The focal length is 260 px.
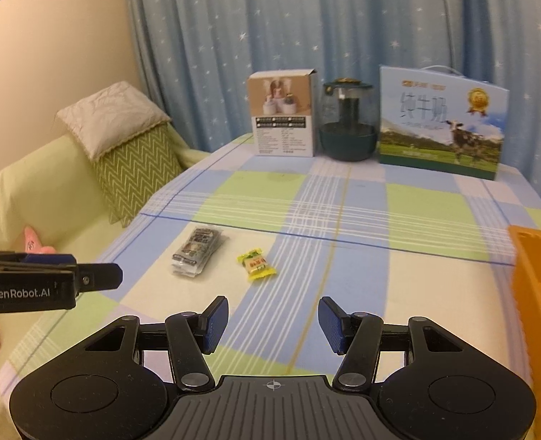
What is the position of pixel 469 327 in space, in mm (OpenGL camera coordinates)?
(204, -106, -204)

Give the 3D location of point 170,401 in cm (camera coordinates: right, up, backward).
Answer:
(-2.3, -4.0, -4.7)

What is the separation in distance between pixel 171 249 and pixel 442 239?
381 mm

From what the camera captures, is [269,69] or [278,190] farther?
[269,69]

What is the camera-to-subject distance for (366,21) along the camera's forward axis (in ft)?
1.96

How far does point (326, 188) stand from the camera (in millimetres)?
453

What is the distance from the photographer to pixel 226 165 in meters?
0.59

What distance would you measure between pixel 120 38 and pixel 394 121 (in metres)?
1.58

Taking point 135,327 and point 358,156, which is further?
point 358,156

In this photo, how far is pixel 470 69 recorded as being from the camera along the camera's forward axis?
19.85 inches

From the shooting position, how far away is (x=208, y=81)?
1.12 m

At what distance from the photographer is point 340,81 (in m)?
0.48

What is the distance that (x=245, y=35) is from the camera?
0.84m

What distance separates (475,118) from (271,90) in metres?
0.42

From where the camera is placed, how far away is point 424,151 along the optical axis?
47.1 centimetres

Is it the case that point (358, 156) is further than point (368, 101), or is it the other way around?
point (358, 156)

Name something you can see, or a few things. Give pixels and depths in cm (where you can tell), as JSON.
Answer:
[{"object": "dark green glass jar", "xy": [347, 121]}, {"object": "blue milk gift box", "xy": [442, 122], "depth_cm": 42.6}, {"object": "white carton", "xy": [283, 113], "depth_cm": 54.3}, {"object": "orange bin", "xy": [532, 273]}]

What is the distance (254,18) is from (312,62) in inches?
11.93
